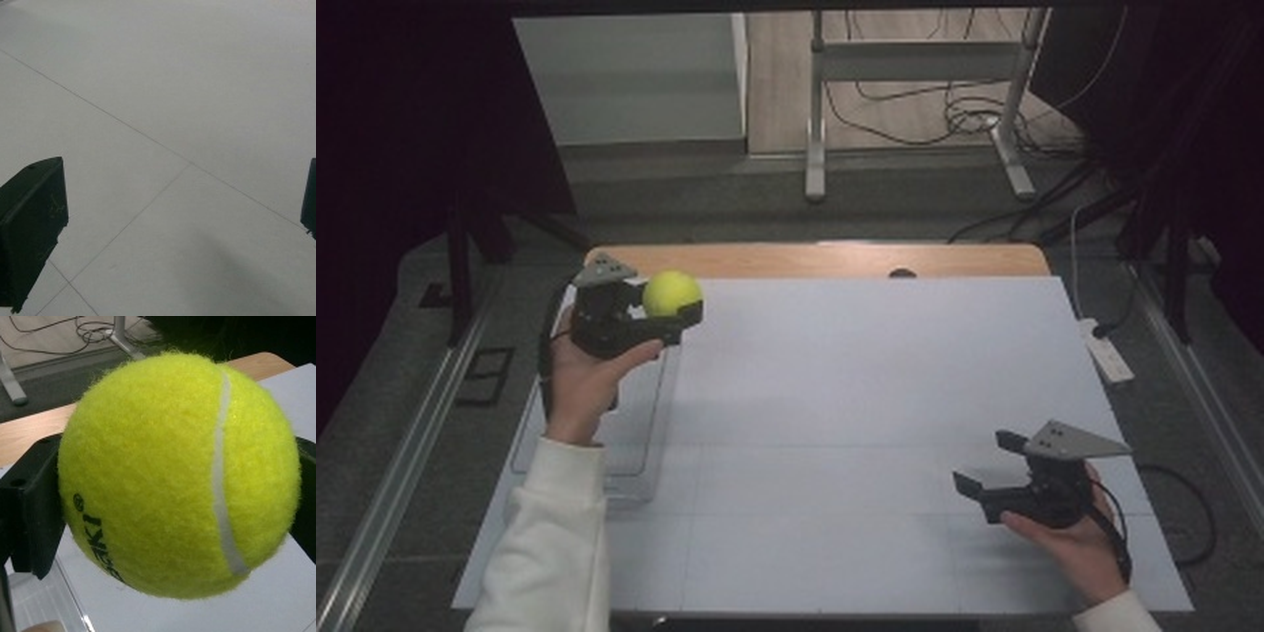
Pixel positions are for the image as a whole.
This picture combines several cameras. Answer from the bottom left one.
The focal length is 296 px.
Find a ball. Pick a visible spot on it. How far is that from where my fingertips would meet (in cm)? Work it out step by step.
Where the fingertips would meet: at (164, 466), depth ≈ 10.8 cm
Ball: at (177, 472), depth ≈ 5.0 cm
Forward = object depth − fingertip depth = 5.0 − 10.8 = -5.8 cm
Right of the fingertips ≈ 0.0 cm
Down from the fingertips ≈ 0.4 cm
Distance = √(forward² + right² + down²) = √((-5.8)² + 0.0² + 0.4²) = 5.8 cm
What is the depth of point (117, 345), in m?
2.042
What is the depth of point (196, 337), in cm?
184.2
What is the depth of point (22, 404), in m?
1.499
